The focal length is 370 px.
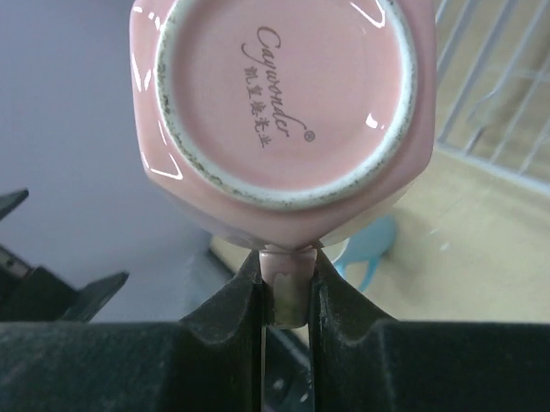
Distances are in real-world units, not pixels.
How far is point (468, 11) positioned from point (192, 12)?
44.4 centimetres

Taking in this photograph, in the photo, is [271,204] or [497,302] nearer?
[271,204]

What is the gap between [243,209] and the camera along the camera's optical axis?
0.077m

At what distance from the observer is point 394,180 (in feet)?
0.254

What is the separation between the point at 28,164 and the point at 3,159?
0.033 meters

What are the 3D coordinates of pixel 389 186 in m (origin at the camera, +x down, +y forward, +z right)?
(-0.004, 0.077, 0.024)

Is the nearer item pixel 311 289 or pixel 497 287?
pixel 311 289

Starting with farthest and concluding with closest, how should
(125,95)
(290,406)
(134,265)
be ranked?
1. (134,265)
2. (125,95)
3. (290,406)

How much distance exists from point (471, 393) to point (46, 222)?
0.758m

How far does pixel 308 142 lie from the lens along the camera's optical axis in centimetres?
7.7

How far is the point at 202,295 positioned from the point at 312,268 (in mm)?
747

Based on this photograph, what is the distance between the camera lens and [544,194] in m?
0.335

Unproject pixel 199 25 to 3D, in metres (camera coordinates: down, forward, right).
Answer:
(-0.037, 0.077, -0.016)

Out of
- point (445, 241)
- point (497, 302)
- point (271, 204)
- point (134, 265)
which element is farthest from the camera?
point (134, 265)

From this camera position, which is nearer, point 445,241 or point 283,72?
point 283,72

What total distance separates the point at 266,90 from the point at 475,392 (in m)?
0.066

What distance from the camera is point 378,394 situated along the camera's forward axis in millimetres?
36

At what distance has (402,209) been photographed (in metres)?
0.454

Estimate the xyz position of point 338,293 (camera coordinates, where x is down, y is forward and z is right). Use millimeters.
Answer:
(22, 92, 16)

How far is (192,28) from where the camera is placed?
0.077 metres

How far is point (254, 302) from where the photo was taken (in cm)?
8.9

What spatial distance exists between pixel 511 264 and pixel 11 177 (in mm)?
711

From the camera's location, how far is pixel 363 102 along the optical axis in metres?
0.078
